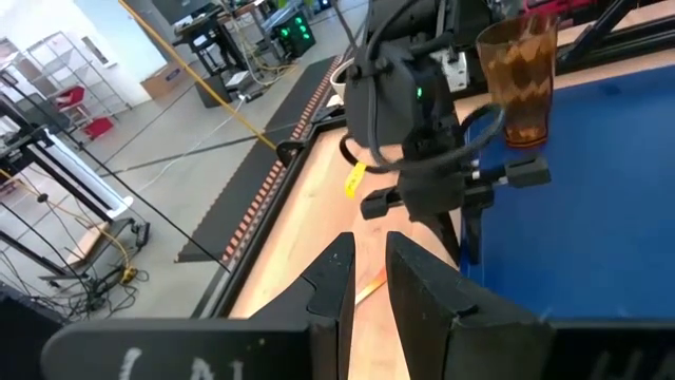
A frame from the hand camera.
Q1. I want to know how far the point at (190, 187) is from the camera.
A. 1.01 m
B. 3.07 m
C. 2.12 m
D. 1.46 m
A1. B

Q2. I want to know how far the point at (190, 23) is from the camera.
A. 4.37 m
B. 2.84 m
A2. A

Q3. I want to know how far the point at (312, 109) is from the camera.
A. 6.72 m
B. 3.22 m
C. 1.55 m
A3. B

Q4. I want to know how far the point at (18, 296) is from the camera.
A. 0.97 m
B. 1.80 m
A4. B

Q5. I want to know how far the point at (173, 243) is from the camera.
A. 2.47 m
B. 4.51 m
A5. A

Q6. I want to know how far the point at (611, 296) is from the camera.
A. 0.07 m
B. 0.11 m
C. 0.18 m
D. 0.30 m
A6. D

Q7. Give the 3D distance separating the point at (190, 23) and the point at (62, 105).
A. 1.68 m
B. 2.60 m
C. 4.03 m
A7. B

